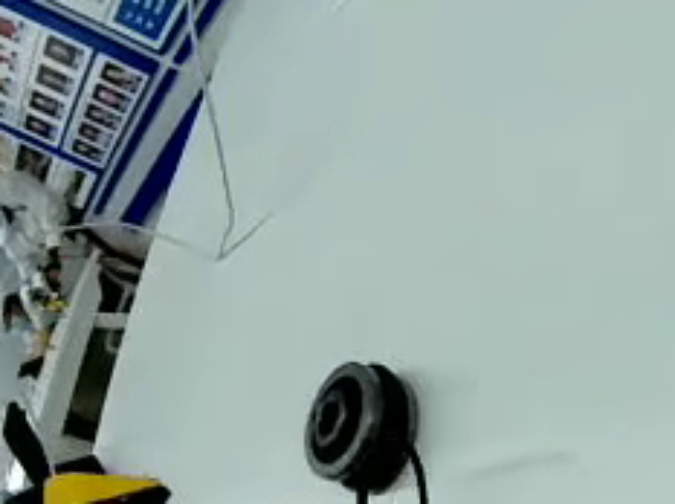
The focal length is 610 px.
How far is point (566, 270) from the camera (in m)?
0.16
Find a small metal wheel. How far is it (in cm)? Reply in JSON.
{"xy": [360, 427], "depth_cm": 18.4}
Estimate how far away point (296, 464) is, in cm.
24.5
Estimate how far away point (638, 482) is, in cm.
11.5
